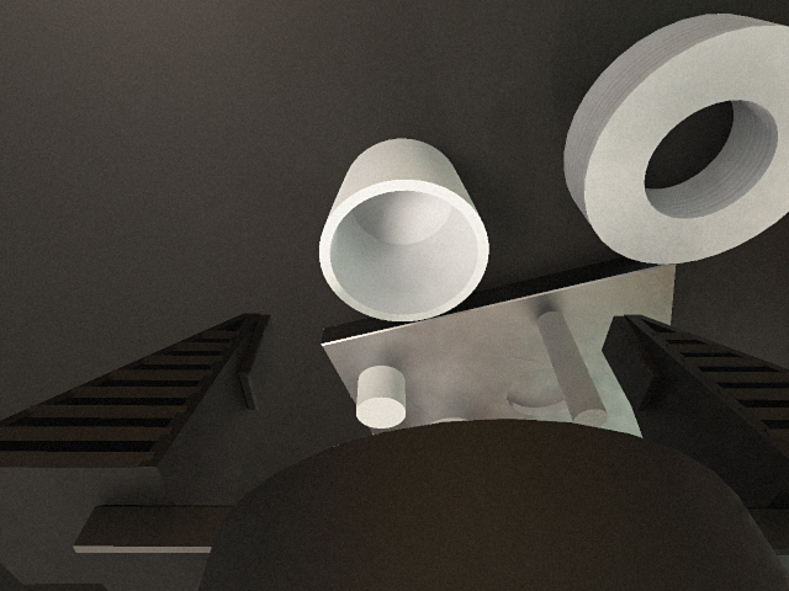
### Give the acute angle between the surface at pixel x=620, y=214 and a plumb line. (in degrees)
90 deg.

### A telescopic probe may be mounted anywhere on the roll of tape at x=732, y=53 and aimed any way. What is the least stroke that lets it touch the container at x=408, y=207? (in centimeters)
3.0 cm.

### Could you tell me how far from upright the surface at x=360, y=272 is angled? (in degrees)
5 deg.

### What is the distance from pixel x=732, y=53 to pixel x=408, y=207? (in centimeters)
8.7 cm.

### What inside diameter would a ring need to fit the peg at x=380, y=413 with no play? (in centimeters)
1.9 cm.

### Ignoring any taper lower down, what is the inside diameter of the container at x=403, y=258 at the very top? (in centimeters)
3.8 cm.

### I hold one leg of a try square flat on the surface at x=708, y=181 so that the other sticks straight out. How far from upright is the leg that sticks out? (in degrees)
90 deg.

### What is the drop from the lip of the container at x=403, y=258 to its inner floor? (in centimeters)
3.3 cm.

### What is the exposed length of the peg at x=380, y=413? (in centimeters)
1.6 cm.

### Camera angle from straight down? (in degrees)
38 deg.

